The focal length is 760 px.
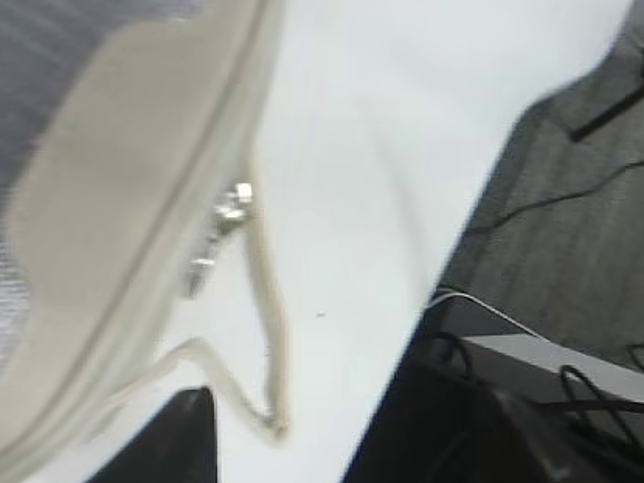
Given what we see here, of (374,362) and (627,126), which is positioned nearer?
(374,362)

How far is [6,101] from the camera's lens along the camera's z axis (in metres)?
0.15

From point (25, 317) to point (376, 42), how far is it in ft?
0.72

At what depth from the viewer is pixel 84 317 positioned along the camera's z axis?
0.15 meters

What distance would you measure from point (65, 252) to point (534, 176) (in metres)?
1.04

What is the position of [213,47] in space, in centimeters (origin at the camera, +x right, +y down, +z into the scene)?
(-2.2, -3.9, 15.3)

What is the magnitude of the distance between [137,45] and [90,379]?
0.219ft

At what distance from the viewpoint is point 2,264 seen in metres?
0.15

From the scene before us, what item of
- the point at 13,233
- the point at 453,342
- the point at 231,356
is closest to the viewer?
the point at 13,233

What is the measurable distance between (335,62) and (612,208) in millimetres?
915

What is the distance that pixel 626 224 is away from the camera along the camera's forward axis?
1.13 m

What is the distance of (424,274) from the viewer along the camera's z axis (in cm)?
31.7

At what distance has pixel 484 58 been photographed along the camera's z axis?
0.34 metres

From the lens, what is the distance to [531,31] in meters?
0.35

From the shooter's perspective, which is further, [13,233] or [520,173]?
[520,173]

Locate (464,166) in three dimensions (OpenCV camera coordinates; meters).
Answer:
(0.062, -0.032, 0.329)

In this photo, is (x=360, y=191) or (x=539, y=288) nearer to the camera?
(x=360, y=191)

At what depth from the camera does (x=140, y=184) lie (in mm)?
151

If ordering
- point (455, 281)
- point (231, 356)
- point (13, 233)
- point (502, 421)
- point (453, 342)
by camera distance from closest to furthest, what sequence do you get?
point (502, 421), point (13, 233), point (231, 356), point (453, 342), point (455, 281)

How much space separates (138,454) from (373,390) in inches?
8.54

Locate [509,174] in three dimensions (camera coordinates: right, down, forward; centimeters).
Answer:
(27.5, -9.8, 111.5)

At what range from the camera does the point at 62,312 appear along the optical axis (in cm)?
15.1
